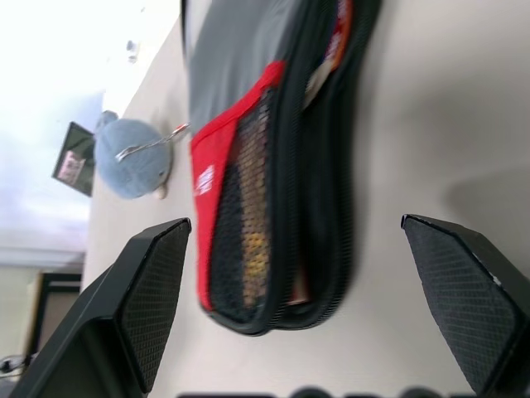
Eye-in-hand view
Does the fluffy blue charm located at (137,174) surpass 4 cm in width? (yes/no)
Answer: Yes.
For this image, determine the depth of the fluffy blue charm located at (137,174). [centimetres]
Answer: 32 cm.
